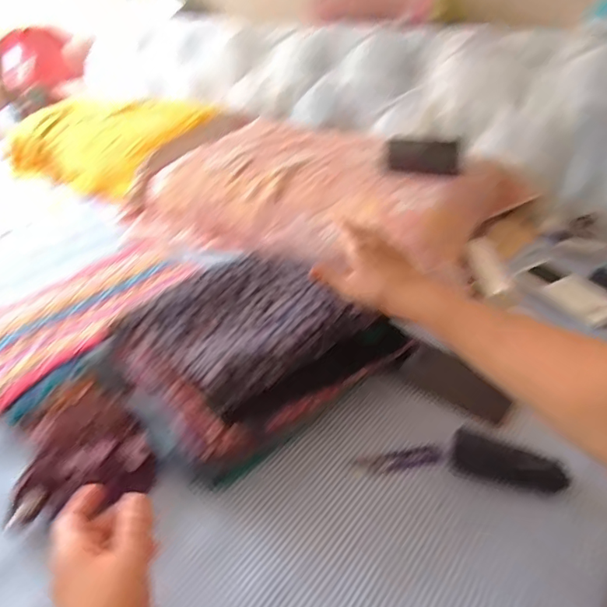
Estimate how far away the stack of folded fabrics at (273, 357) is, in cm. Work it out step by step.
Opposite edges: (160, 456), (366, 310)
True size parallel to the image plane ≈ 28.8 cm
Size in the image = √((366 - 160)² + (456 - 310)²) = 252 px
Focal length ≈ 500 px
Depth = focal length · true size / size in the image = 500 · 28.8 / 252 = 57.1 cm
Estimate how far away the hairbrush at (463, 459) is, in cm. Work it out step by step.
Opposite edges: (356, 459), (569, 485)
True size parallel to the image plane ≈ 22.3 cm
Size in the image = √((569 - 356)² + (485 - 459)²) = 215 px
Depth = focal length · true size / size in the image = 500 · 22.3 / 215 = 51.9 cm
